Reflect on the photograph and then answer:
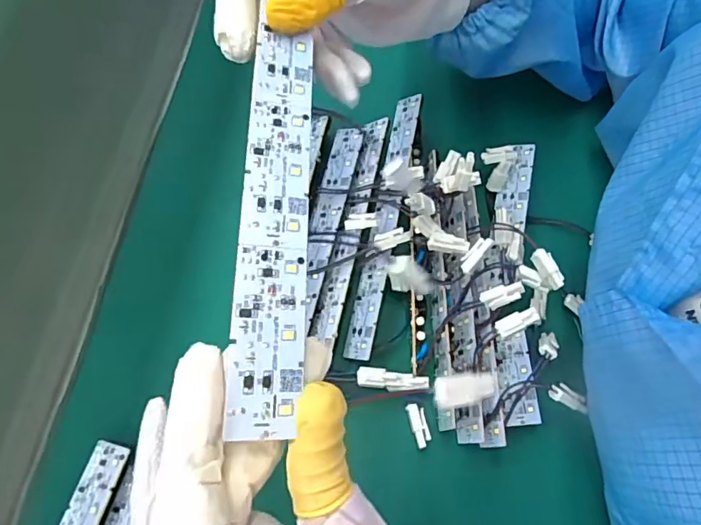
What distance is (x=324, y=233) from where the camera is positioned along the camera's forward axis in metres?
0.362

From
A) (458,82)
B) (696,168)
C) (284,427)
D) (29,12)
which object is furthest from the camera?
(29,12)

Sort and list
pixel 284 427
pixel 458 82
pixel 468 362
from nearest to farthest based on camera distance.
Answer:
pixel 284 427 < pixel 468 362 < pixel 458 82

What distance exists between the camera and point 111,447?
1.019ft

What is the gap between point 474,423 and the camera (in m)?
0.315

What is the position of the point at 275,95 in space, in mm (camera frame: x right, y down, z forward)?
(-31, -69, 215)

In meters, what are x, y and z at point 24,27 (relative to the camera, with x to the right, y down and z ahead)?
(-0.270, -0.197, 0.450)

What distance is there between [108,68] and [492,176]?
0.334 m

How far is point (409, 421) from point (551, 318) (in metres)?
0.120

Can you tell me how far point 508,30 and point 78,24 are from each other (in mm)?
367

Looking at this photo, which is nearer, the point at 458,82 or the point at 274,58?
the point at 274,58

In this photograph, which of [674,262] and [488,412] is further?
[488,412]

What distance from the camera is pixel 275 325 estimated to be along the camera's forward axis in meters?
0.179

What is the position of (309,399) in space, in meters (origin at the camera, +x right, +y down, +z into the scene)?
(-0.012, 0.042, 0.164)

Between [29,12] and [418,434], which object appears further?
[29,12]

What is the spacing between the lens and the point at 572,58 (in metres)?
0.335

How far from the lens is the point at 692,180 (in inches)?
8.51

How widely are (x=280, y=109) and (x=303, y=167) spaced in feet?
0.093

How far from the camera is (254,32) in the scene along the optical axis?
0.226 m

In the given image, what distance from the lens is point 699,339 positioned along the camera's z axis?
187 millimetres

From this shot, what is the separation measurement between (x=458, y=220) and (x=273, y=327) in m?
0.212

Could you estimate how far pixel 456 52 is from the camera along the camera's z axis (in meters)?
0.341

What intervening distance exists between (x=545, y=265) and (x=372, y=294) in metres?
0.113
